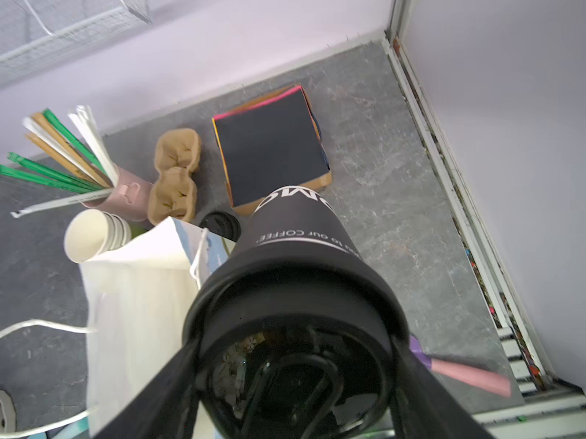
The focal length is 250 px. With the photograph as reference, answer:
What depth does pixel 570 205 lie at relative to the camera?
1.035 feet

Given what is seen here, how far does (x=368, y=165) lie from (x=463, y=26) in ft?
0.841

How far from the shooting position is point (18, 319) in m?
0.589

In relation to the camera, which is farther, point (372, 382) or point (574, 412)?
point (574, 412)

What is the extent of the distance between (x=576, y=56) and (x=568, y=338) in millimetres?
367

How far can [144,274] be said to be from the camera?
1.102ft

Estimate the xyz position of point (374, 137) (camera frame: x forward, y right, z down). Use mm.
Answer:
(521, 174, -165)

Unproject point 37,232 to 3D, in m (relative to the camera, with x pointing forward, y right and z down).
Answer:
(0.637, -0.658, 0.032)

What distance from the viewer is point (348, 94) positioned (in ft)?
1.823

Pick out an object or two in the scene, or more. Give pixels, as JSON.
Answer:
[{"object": "cup", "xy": [299, 235]}, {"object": "glossy black domed lid", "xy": [299, 379]}]

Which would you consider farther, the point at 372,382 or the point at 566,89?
the point at 566,89

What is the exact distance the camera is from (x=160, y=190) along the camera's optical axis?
0.537 metres

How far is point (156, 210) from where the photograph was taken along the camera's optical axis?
0.527 metres

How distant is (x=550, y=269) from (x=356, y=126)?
0.394 meters

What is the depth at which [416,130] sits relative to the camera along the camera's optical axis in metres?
0.510

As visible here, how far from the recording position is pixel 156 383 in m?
0.062

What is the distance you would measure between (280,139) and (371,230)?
9.84 inches

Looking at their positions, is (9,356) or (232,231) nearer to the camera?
(232,231)
